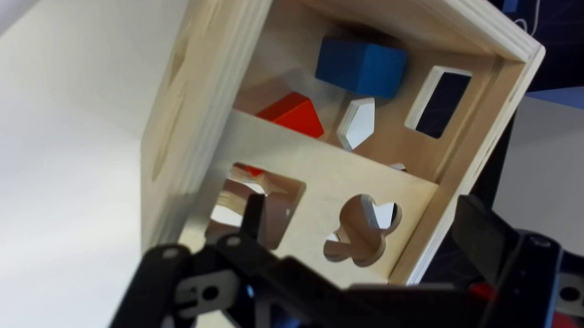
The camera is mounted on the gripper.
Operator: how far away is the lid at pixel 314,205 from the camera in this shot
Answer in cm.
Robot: ~16.5 centimeters.
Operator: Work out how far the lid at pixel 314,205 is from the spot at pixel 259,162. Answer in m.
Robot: ~0.036 meters.
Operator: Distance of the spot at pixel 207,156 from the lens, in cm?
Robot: ~13.1 centimeters.
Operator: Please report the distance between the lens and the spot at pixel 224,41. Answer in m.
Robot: ~0.123 meters.
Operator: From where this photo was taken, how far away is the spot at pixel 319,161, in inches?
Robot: ~6.3 inches.
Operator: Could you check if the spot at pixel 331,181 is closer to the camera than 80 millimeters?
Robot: No.
